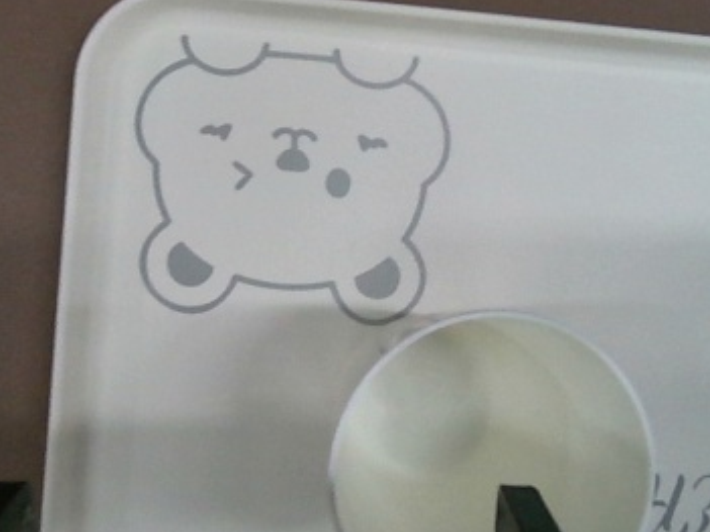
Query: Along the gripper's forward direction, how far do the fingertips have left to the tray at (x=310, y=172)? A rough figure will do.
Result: 10 cm forward.
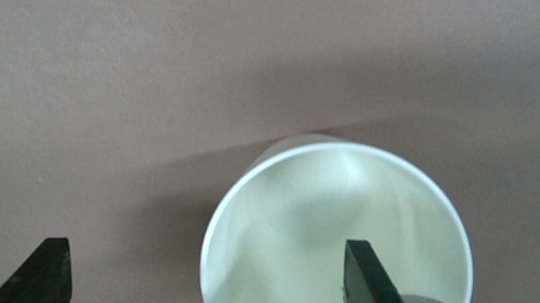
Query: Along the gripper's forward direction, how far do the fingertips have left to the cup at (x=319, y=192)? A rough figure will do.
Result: 5 cm forward.
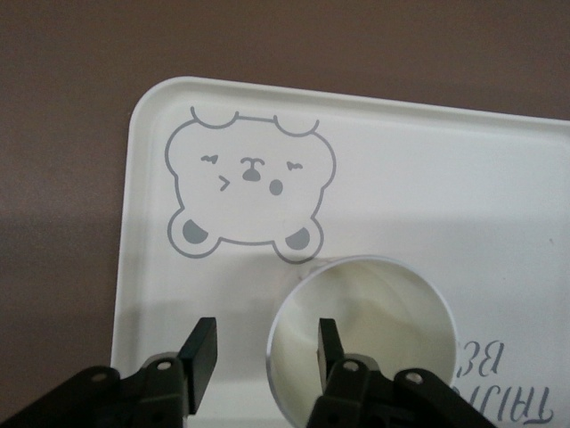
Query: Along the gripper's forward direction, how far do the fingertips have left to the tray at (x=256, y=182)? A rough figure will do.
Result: 5 cm forward.
